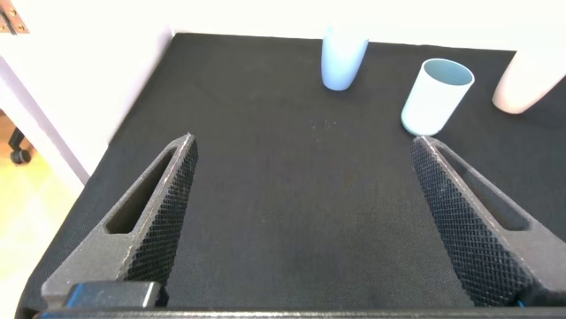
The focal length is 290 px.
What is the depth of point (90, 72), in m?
0.40
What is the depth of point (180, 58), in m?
0.61
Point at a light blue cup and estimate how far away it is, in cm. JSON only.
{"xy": [343, 61], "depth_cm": 47.6}
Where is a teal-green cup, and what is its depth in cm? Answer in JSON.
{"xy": [435, 96], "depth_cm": 38.9}
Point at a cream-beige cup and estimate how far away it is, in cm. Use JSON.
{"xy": [529, 89], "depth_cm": 45.5}
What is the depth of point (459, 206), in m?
0.09
